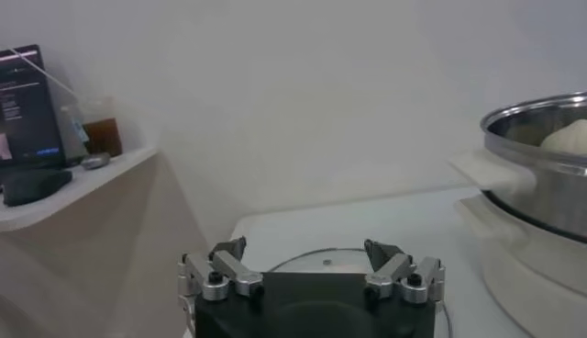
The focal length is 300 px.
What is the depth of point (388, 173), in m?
0.682
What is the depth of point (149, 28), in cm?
63.3
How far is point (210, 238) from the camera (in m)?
0.772
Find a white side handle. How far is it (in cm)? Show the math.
Pixel: (492, 173)
Opposite edges: (456, 156), (529, 190)
Span in pixels = √((529 − 456)² + (190 − 156)²) = 81 px
Physical span ≈ 8.0 cm
Distance = focal length × physical span ÷ span in pixels = 300 × 8.0 ÷ 81 = 29.6 cm
